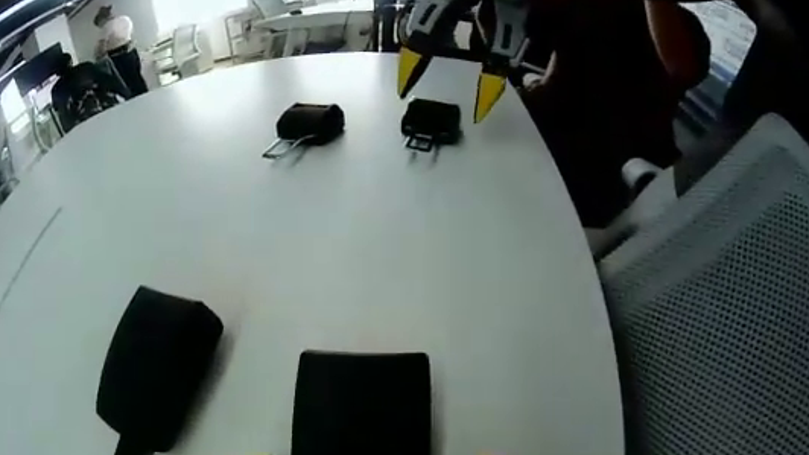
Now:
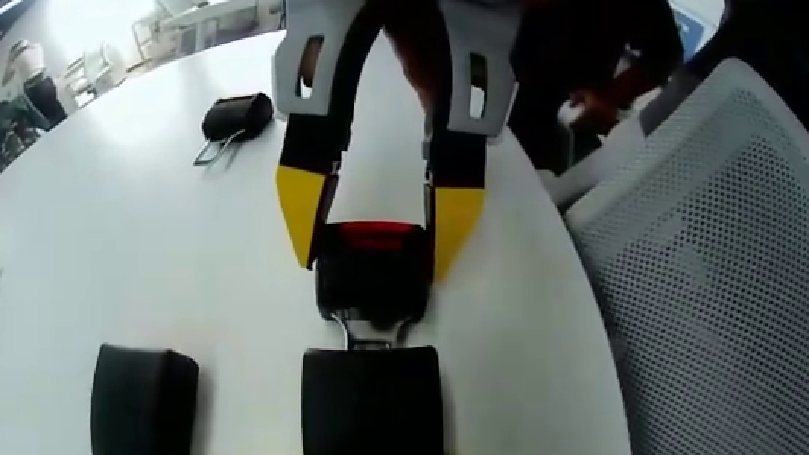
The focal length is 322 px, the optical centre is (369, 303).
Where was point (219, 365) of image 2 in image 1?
[242, 332]
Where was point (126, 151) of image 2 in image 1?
[200, 132]
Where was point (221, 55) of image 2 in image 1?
[305, 65]
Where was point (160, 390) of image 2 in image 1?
[181, 335]
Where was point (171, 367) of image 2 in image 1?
[197, 318]
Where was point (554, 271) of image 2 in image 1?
[579, 310]
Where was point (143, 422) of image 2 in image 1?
[157, 359]
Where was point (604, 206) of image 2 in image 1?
[638, 256]
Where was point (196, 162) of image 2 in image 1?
[265, 154]
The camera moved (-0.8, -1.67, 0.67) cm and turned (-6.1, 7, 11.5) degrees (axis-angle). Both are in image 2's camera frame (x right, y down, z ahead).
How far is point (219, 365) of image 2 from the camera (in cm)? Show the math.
Match in image 1: (242, 332)
Lens distortion: too large to triangulate
Estimated depth ≈ 14.0 cm
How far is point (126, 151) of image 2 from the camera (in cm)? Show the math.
Match in image 1: (200, 132)
Lens distortion: too large to triangulate
Estimated depth ≈ 22.9 cm
